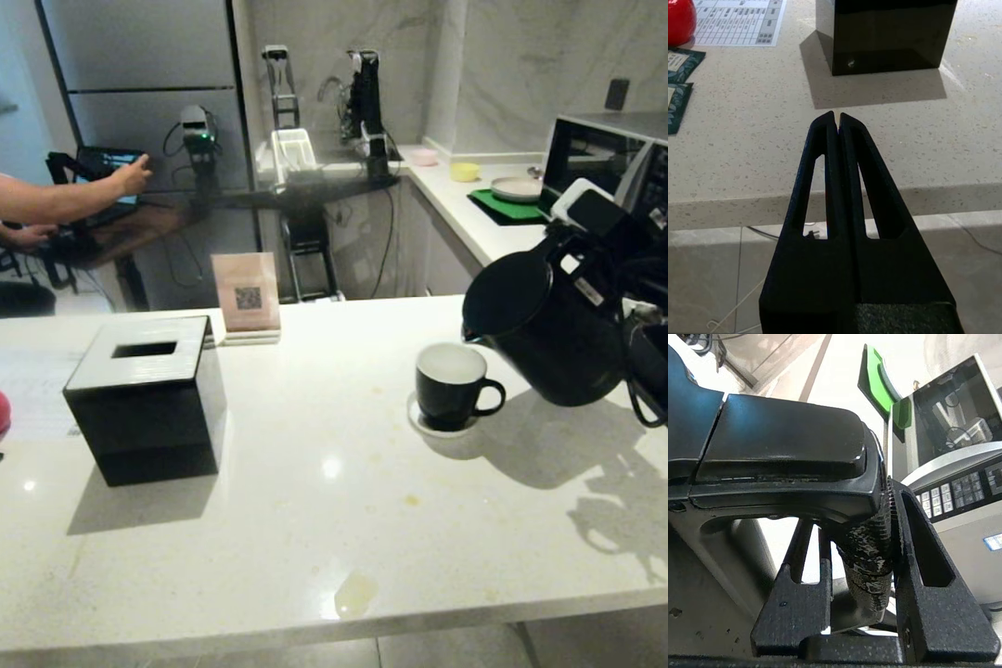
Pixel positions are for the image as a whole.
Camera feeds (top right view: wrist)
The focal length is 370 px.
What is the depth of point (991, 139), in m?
0.349
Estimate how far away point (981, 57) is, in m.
0.463
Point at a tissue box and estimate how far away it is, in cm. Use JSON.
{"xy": [890, 0], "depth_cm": 37.5}
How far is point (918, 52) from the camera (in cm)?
42.4
